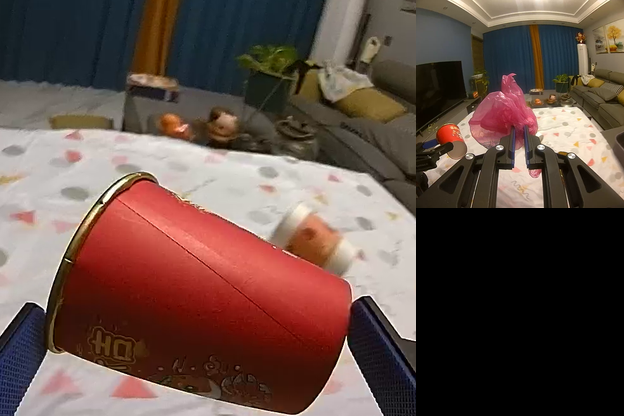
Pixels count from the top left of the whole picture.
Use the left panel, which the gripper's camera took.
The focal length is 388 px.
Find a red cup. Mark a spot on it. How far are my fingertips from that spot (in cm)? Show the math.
Where the fingertips would meet: pixel (197, 301), depth ≈ 13.1 cm
Red cup: pixel (202, 298), depth ≈ 10.2 cm
Ahead = object depth - fingertip depth = 10.2 - 13.1 = -2.9 cm
Right of the fingertips ≈ 0.2 cm
Down from the fingertips ≈ -0.8 cm
Straight-line distance = sqrt(ahead^2 + right^2 + down^2) = sqrt((-2.9)^2 + 0.2^2 + (-0.8)^2) = 3.0 cm
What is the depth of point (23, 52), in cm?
278.4
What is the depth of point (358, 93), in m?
2.538
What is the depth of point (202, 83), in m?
3.322
